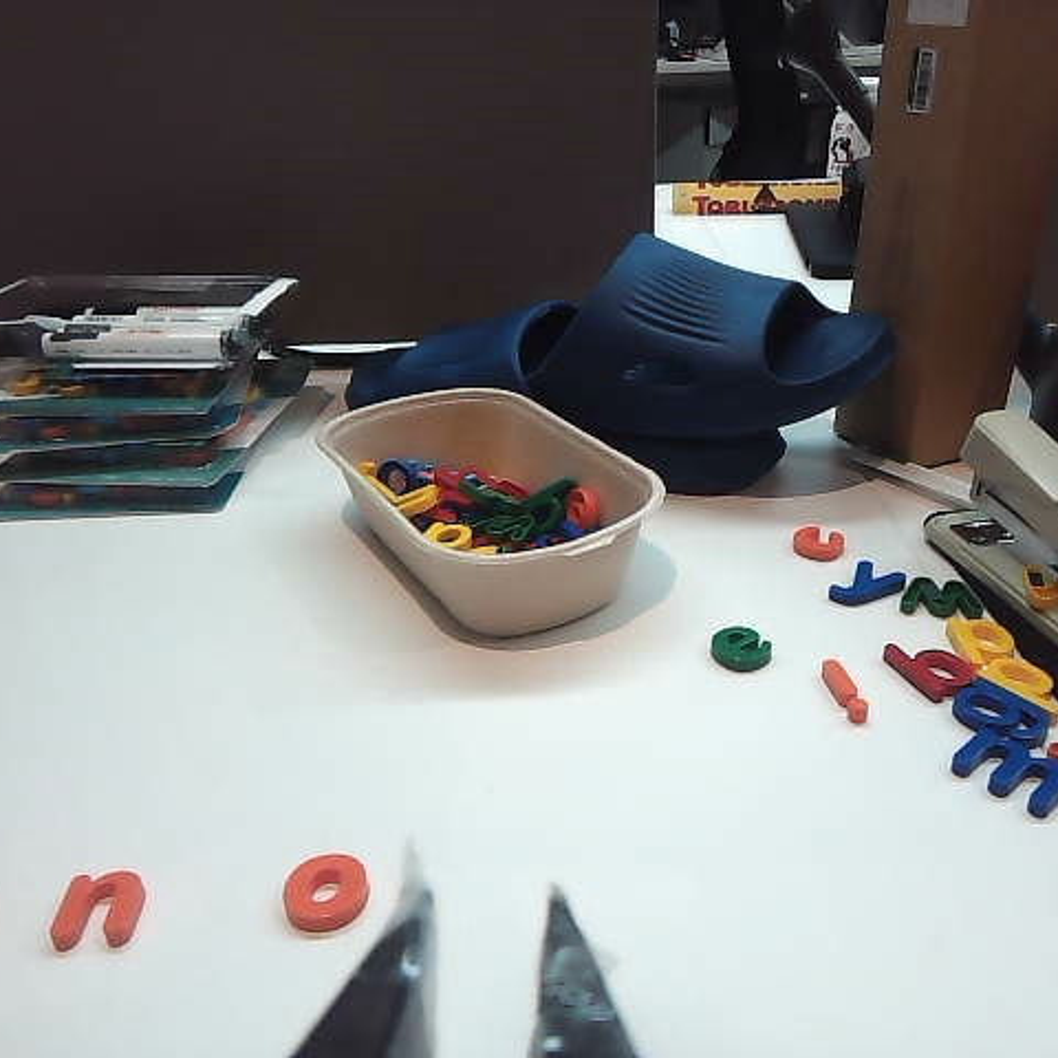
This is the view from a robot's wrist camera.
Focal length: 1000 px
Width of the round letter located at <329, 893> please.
1.0 in
